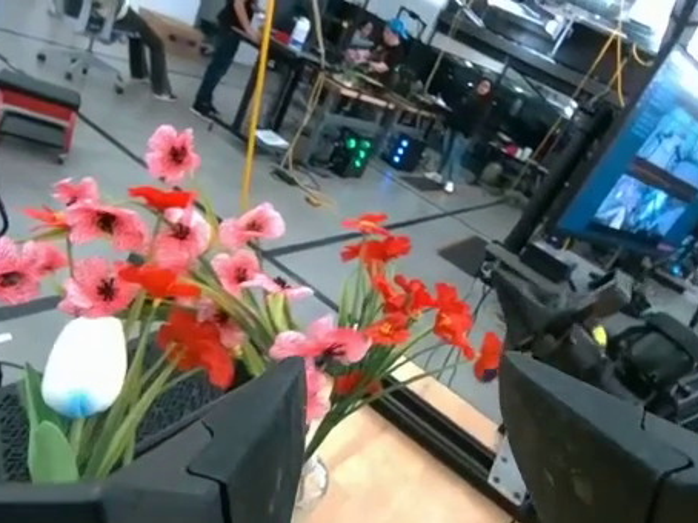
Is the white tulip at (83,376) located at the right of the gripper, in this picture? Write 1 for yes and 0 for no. 0
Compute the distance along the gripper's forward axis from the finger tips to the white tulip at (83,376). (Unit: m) ~0.100 m
